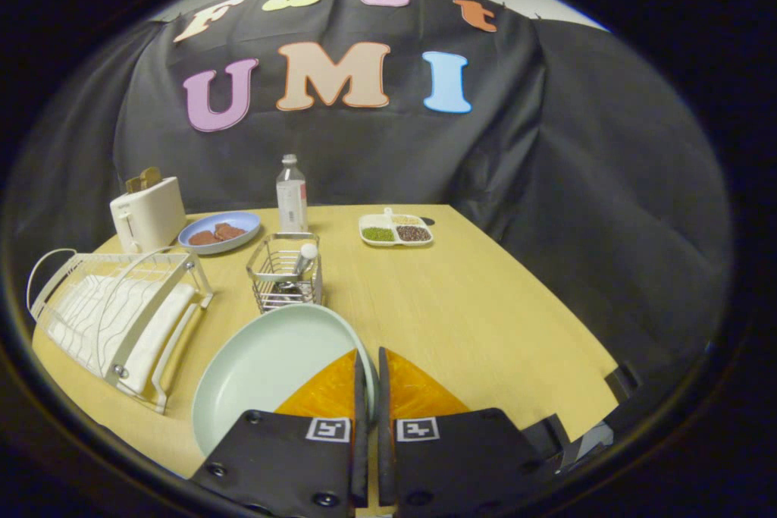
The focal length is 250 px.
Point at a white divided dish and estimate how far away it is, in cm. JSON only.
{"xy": [385, 221], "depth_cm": 60.5}
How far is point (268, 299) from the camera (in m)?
0.29
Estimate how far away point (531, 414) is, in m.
0.18
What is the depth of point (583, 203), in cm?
62.6
